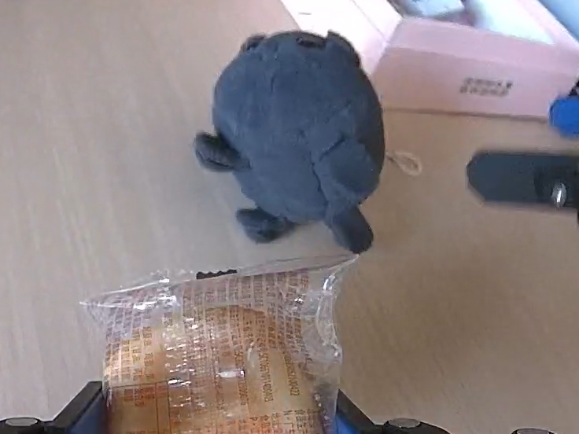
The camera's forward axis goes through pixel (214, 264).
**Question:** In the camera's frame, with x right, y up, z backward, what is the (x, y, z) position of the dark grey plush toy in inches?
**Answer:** (1.3, 1.8, -8.3)

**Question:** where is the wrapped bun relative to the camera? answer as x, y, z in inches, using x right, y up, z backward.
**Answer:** (0.1, -1.1, -5.4)

